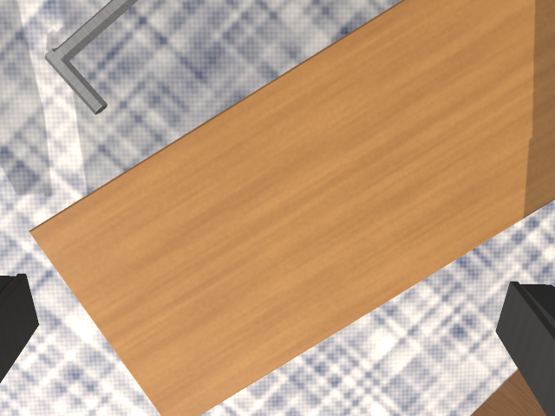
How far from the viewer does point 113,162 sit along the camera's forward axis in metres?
0.113

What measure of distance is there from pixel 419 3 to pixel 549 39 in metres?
0.024

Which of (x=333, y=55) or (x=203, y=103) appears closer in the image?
(x=333, y=55)

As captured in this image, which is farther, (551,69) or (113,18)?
(113,18)

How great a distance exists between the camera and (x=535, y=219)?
122mm

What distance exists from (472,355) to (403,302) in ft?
0.079

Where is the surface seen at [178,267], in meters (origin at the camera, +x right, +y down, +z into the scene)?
(-0.018, 0.011, 0.084)

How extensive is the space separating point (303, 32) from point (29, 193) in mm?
75

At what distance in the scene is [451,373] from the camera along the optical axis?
126 millimetres

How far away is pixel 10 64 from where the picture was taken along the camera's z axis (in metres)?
0.108

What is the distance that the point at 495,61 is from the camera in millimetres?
83

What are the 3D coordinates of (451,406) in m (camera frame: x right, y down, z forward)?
(0.046, 0.053, 0.127)

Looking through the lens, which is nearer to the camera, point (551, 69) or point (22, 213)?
point (551, 69)

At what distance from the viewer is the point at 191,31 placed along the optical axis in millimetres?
110

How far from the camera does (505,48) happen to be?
83mm

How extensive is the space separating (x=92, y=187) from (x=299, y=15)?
6.4 cm

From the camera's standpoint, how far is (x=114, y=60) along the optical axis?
110mm

